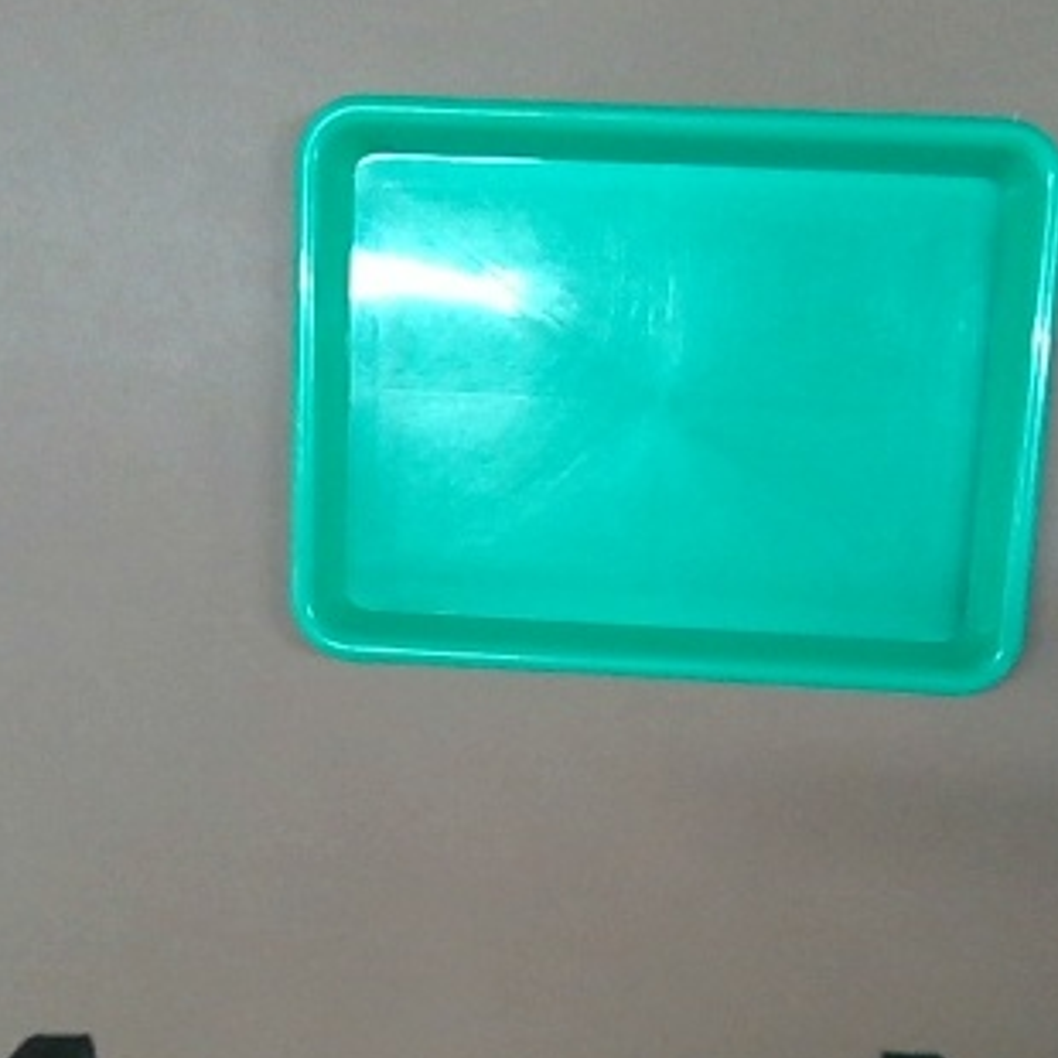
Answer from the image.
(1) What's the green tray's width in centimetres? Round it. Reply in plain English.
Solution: The green tray is roughly 34 cm across.
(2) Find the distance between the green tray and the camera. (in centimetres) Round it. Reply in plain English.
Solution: The green tray has a depth from the camera of 62 cm.
